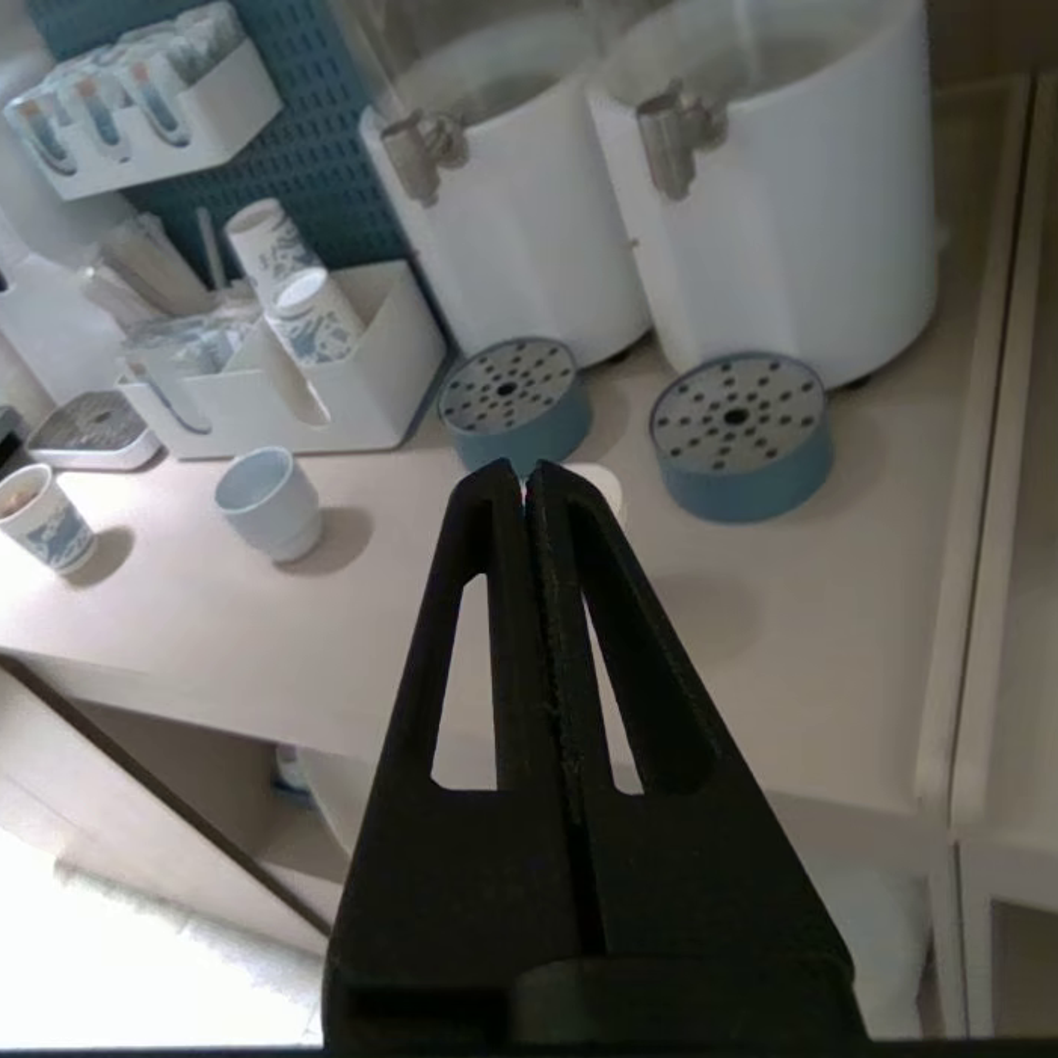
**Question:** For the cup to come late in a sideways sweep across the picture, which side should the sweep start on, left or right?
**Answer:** Right

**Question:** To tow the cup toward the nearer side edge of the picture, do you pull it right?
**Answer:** No

